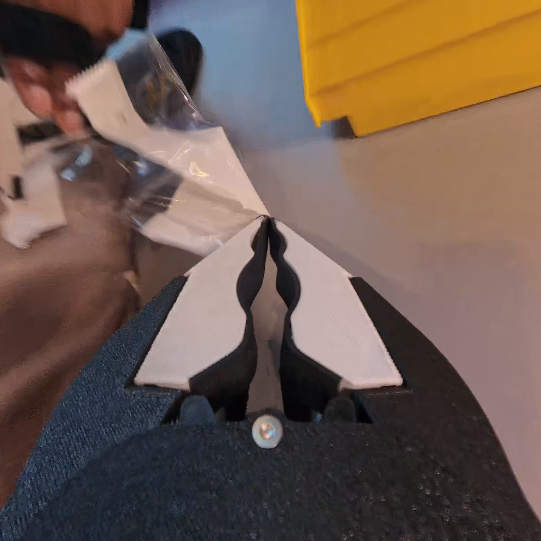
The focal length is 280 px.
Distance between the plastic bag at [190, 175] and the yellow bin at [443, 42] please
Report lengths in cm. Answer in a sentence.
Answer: My estimate is 13.4 cm.
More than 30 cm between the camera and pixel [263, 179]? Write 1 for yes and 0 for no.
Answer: 0
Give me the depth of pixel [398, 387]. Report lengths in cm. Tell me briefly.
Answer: Depth: 6.6 cm.
